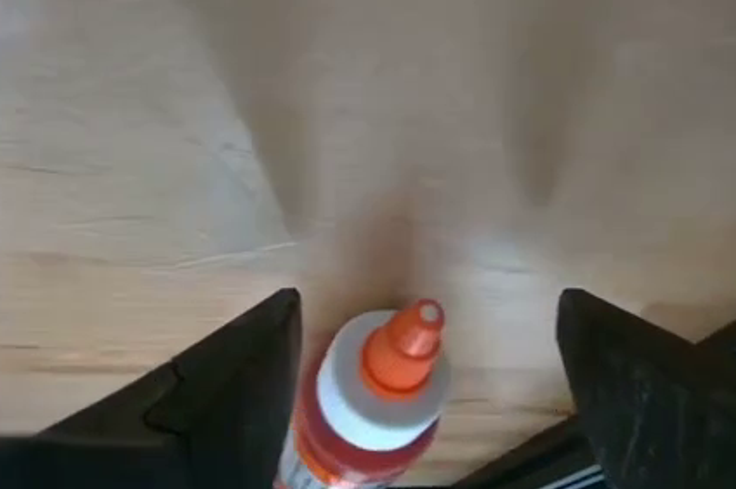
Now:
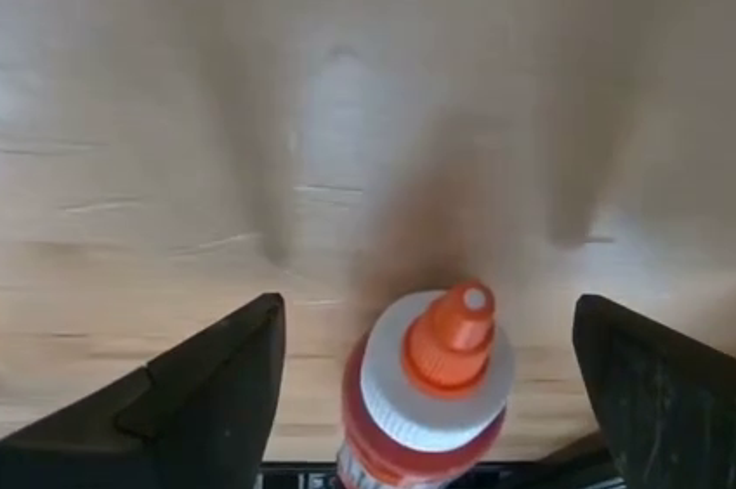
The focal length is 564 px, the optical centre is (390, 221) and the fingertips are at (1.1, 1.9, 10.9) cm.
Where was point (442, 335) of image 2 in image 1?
[398, 343]
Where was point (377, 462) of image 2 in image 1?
[326, 461]
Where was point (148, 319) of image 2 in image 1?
[108, 332]
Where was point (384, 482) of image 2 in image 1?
[328, 484]
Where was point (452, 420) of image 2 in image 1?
[398, 420]
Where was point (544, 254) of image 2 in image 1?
[477, 282]
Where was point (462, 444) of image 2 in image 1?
[404, 444]
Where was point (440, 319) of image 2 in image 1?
[397, 329]
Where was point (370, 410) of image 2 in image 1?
[326, 411]
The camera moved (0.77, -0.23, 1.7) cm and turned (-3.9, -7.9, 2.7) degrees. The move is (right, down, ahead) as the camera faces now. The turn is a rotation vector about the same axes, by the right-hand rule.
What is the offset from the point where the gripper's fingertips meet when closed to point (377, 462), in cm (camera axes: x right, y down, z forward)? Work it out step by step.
In image 1: (326, 461)
Lens distortion: small
Corrected for the turn = (326, 461) rotated by (3.9, 7.9, -2.7) degrees = (415, 417)
Disparity in y = 417 − 462 = -45 px
Pixels from centre = 417 − 221 = 196 px
Depth = (focal length × move down − pixels from centre × move ahead) ÷ disparity = (564 × (-0.23) − 196 × 1.7) ÷ (-45) = (-129.72 − 333.2) ÷ (-45) = -462.92 ÷ (-45) = 10.3 cm
Right of the camera = (x − centre x) × depth ÷ focal length = (377 − 390) × 10.3 ÷ 564 = -0.2 cm
Down from the camera = (y − centre y) × depth ÷ focal length = (462 − 221) × 10.3 ÷ 564 = 4.4 cm
From the fingertips = (right, down, depth) − fingertips = (-0.2, 4.4, 10.3) − (1.1, 1.9, 10.9) = (-1.3, 2.5, -0.6) cm
Between the fingers? no
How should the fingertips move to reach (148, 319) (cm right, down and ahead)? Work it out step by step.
In image 1: (108, 332)
Lens distortion: small
Corrected for the turn = (108, 332) rotated by (3.9, 7.9, -2.7) degrees = (206, 298)
Disparity in x = 206 − 148 = 58 px
Pixels from centre = 206 − 390 = -184 px
Depth = (focal length × move right − pixels from centre × move ahead) ÷ disparity = (564 × 0.77 − (-184) × 1.7) ÷ 58 = (434.28 − (-312.8)) ÷ 58 = 747.08 ÷ 58 = 12.9 cm
Right of the camera = (x − centre x) × depth ÷ focal length = (148 − 390) × 12.9 ÷ 564 = -5.5 cm
Down from the camera = (y − centre y) × depth ÷ focal length = (319 − 221) × 12.9 ÷ 564 = 2.2 cm
From the fingertips = (right, down, depth) − fingertips = (-5.5, 2.2, 12.9) − (1.1, 1.9, 10.9) = (-6.6, 0.3, 2.0) cm
Between the fingers? no
